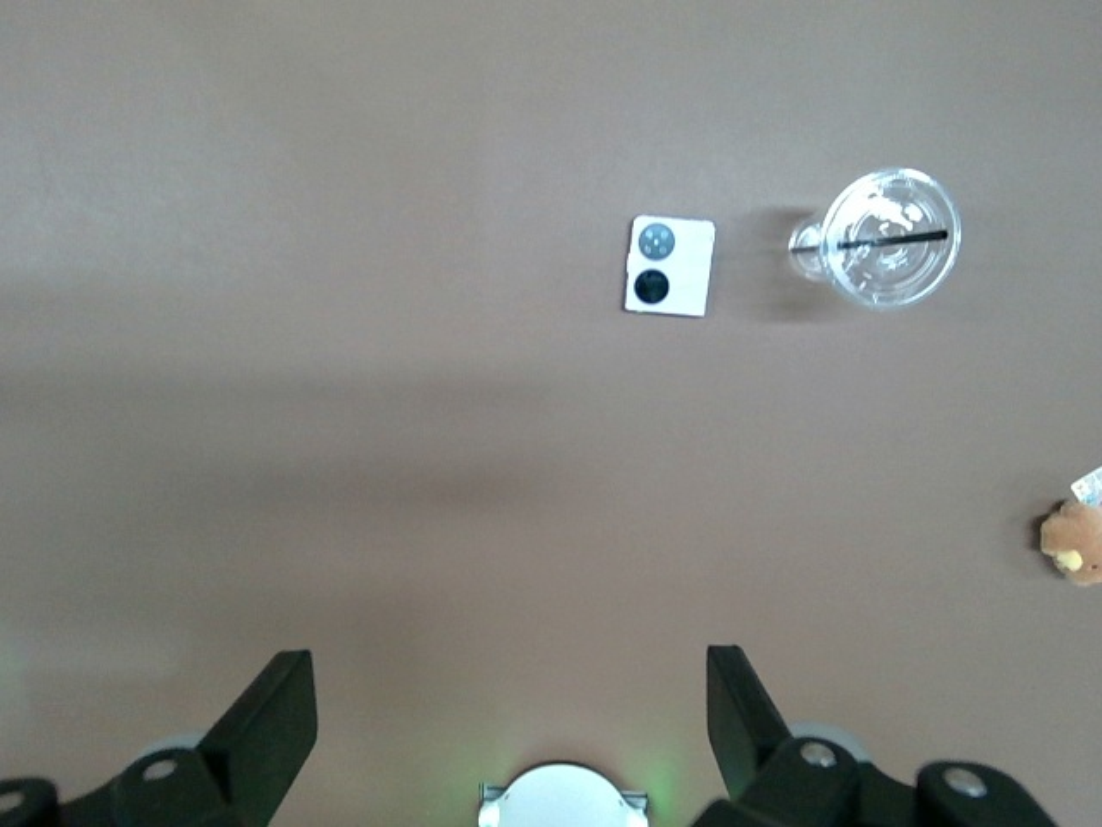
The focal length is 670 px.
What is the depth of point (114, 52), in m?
0.601
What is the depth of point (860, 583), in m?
0.669
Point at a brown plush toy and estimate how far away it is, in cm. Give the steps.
Location: (1073, 529)
Edges: (1071, 502), (1071, 579)
Apparent size = 579 - 502 = 77 px
Real size ≈ 7.5 cm
Distance = focal length * real size / apparent size = 670 * 7.5 / 77 = 65.3 cm
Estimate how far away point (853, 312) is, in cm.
61.5
